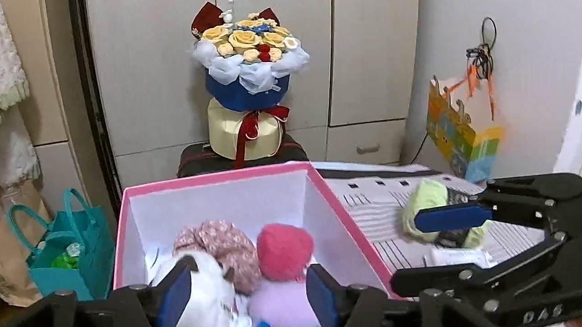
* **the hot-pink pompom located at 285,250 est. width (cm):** 5.5
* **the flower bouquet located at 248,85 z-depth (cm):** 68.7
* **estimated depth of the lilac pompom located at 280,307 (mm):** 302
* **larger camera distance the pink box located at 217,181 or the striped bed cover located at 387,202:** striped bed cover
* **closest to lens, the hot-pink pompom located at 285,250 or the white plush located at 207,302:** white plush
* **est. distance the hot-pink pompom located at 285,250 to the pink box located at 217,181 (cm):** 10.5
